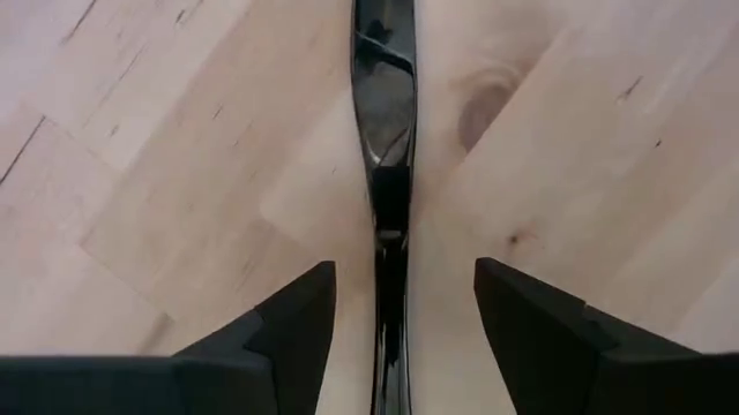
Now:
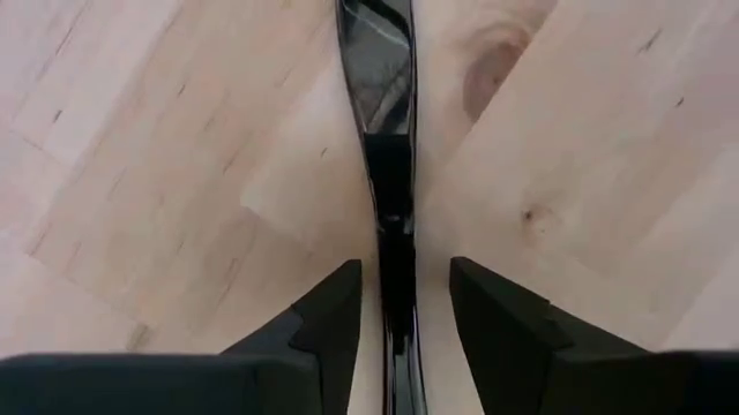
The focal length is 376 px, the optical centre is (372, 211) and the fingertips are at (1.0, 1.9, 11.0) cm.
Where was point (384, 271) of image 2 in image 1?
[380, 282]
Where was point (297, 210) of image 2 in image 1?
[306, 221]
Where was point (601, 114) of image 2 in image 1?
[584, 150]
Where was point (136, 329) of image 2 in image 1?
[159, 317]
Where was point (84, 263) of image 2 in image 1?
[122, 256]
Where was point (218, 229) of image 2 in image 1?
[237, 235]
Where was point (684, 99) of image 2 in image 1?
[662, 140]
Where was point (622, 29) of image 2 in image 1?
[605, 76]
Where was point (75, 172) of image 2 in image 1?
[124, 178]
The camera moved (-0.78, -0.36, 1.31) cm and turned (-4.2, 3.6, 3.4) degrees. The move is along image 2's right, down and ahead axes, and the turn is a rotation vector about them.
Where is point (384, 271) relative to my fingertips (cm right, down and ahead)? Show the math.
In image 1: (380, 282)
Lens distortion: small
Without the rotation = (380, 282) rotated by (4.2, -3.6, -3.4) degrees = (360, 254)
Disparity in x = 360 - 384 = -24 px
Pixels from centre = 360 - 372 = -12 px
Depth = (focal length · move right - pixels from centre · move ahead) / disparity = (376 · (-0.78) - (-12) · 1.31) / (-24) = (-293.28 - (-15.72)) / (-24) = -277.56 / (-24) = 11.6 cm
Right of the camera = (x - centre x) · depth / focal length = (384 - 372) · 11.6 / 376 = 0.4 cm
Down from the camera = (y - centre y) · depth / focal length = (271 - 211) · 11.6 / 376 = 1.9 cm
From the fingertips = (right, down, depth) - fingertips = (0.4, 1.9, 11.6) - (1.0, 1.9, 11.0) = (-0.6, 0.0, 0.6) cm
Would closing now pinch that exact spot? maybe
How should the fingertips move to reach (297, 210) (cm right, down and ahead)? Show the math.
In image 1: (306, 221)
Lens distortion: small
Without the rotation = (306, 221) rotated by (4.2, -3.6, -3.4) degrees = (281, 198)
Disparity in x = 281 - 297 = -16 px
Pixels from centre = 281 - 372 = -91 px
Depth = (focal length · move right - pixels from centre · move ahead) / disparity = (376 · (-0.78) - (-91) · 1.31) / (-16) = (-293.28 - (-119.21)) / (-16) = -174.07 / (-16) = 10.9 cm
Right of the camera = (x - centre x) · depth / focal length = (297 - 372) · 10.9 / 376 = -2.2 cm
Down from the camera = (y - centre y) · depth / focal length = (210 - 211) · 10.9 / 376 = 0.0 cm
From the fingertips = (right, down, depth) - fingertips = (-2.2, 0.0, 10.9) - (1.0, 1.9, 11.0) = (-3.2, -1.9, -0.1) cm
Would closing now pinch that exact spot? no
